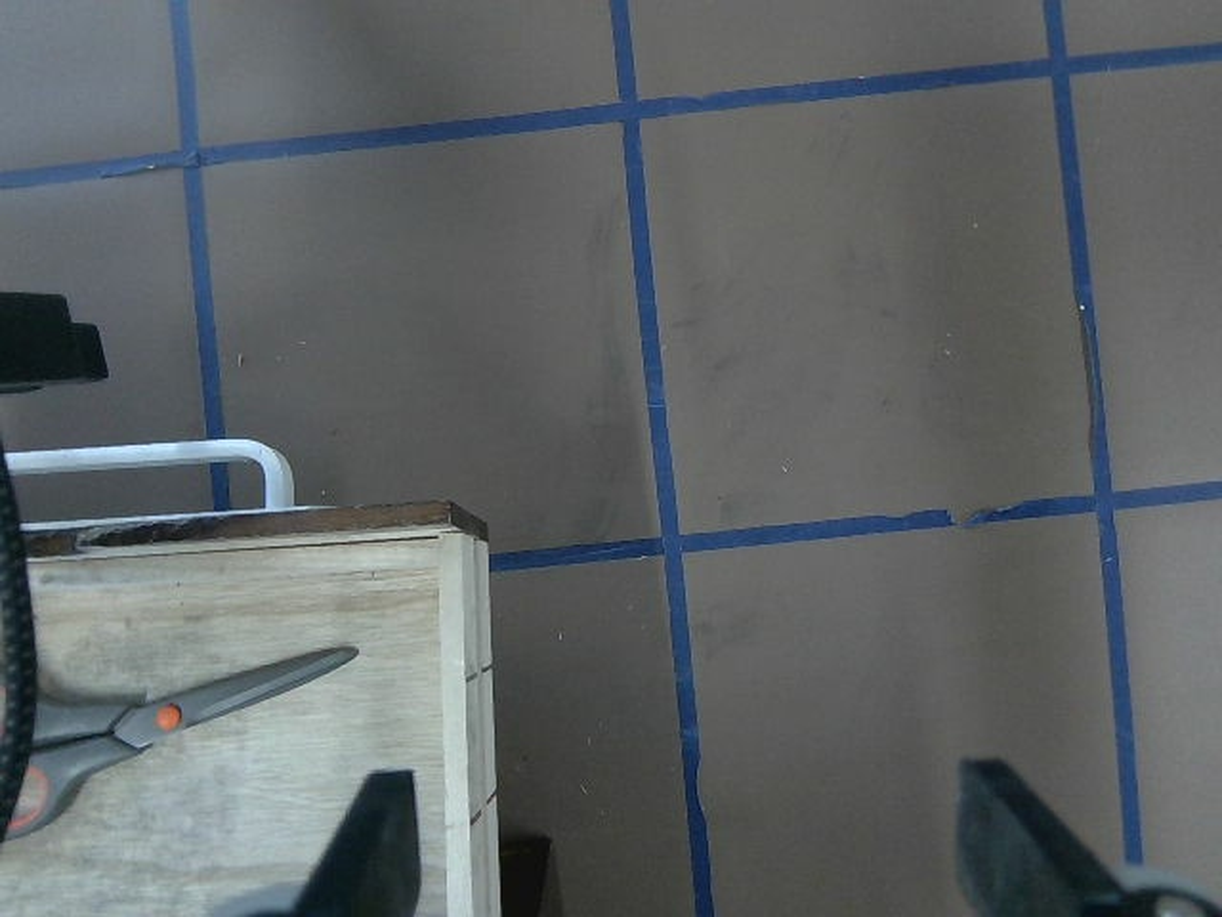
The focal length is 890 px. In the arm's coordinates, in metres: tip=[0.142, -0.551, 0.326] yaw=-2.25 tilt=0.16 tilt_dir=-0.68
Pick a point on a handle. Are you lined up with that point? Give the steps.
Handle: at (210, 449)
Spot straight below the gripper: (644, 599)
Gap right in the image ≈ -0.177 m
Gap up in the image ≈ 0.077 m
Image right, in the arm's axes = (cos(yaw), sin(yaw)) = (cos(-2.25), sin(-2.25)) = (-0.628, -0.778)
Image up, in the arm's axes = (-sin(yaw), cos(yaw)) = (0.778, -0.628)
Move = gap right * image right + gap up * image up = -0.177 * (-0.628, -0.778) + 0.077 * (0.778, -0.628) = (0.171, 0.089) m
Goal = tip + move = (0.142, -0.551) + (0.171, 0.089) = (0.313, -0.462) m
Length of the move = sqrt(0.171^2 + 0.089^2) = 0.193 m
Lined up (within 0.02 m)? 0.193 >= 0.02, so no
